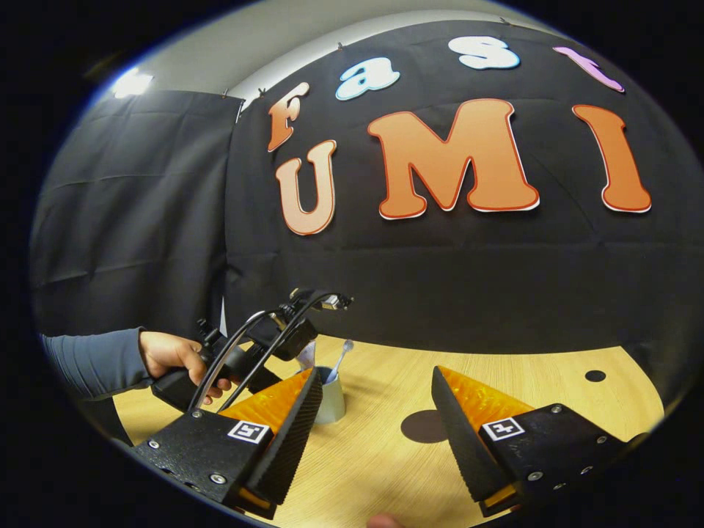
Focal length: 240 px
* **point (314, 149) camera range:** 67.1cm
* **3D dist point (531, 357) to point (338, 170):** 75.9cm
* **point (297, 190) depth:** 74.9cm
